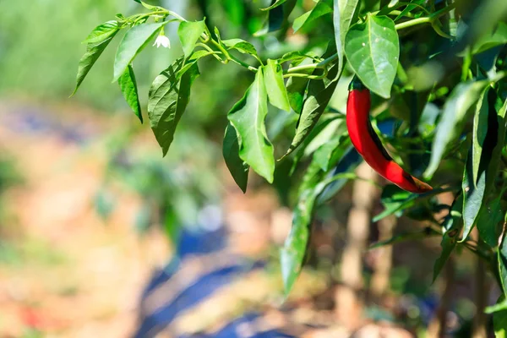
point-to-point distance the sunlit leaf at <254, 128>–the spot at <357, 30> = 8.7 cm
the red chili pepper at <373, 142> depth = 66.3 cm
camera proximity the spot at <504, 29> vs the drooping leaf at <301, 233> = The spot at <504, 29>
